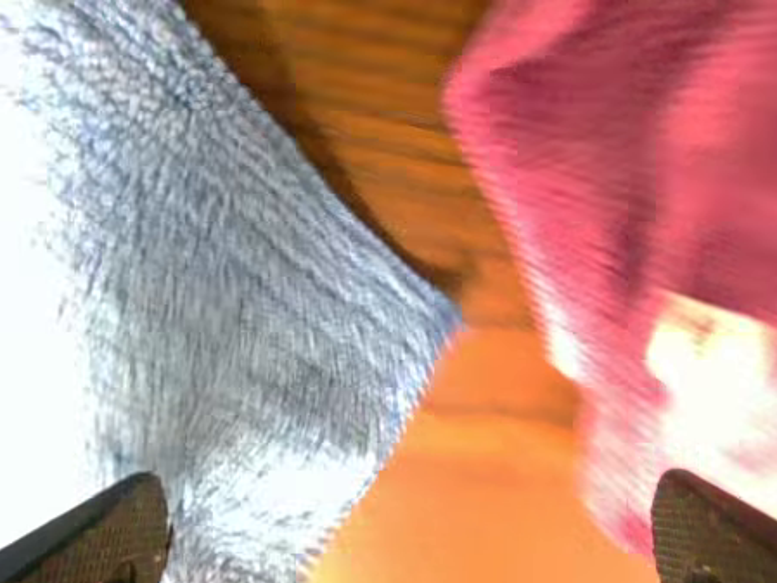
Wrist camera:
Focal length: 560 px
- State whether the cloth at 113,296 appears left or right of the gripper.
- Left.
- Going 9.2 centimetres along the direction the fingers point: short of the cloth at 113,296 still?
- No.
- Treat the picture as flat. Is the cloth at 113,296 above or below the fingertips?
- Above.
